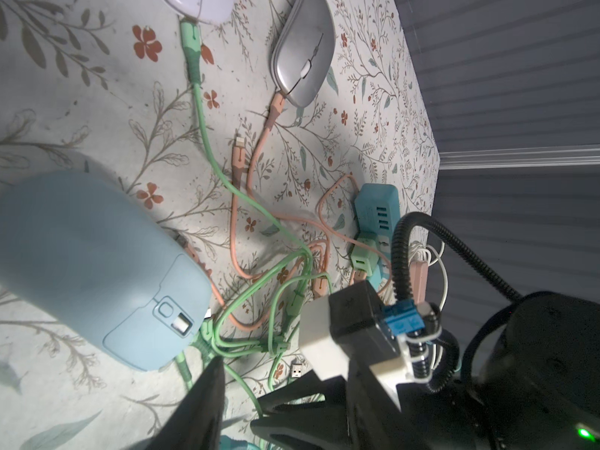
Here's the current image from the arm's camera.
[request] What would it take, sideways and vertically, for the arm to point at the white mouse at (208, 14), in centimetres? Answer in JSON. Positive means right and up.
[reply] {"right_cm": -4.6, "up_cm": 12.5}
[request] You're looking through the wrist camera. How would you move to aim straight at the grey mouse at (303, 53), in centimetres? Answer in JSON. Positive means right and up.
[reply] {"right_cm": 1.6, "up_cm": 11.2}
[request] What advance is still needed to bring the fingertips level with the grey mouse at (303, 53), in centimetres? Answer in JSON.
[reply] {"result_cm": 18.6}
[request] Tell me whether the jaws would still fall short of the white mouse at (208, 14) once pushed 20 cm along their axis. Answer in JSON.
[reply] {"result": false}
